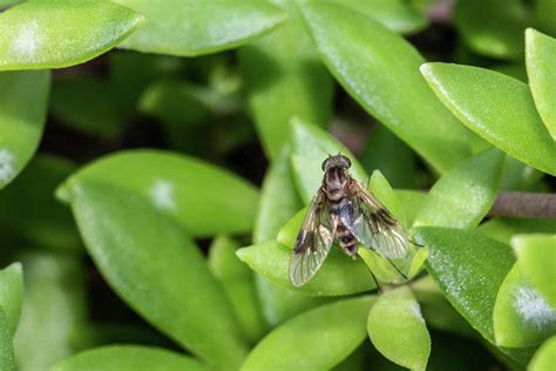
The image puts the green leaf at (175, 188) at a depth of 0.115 m.
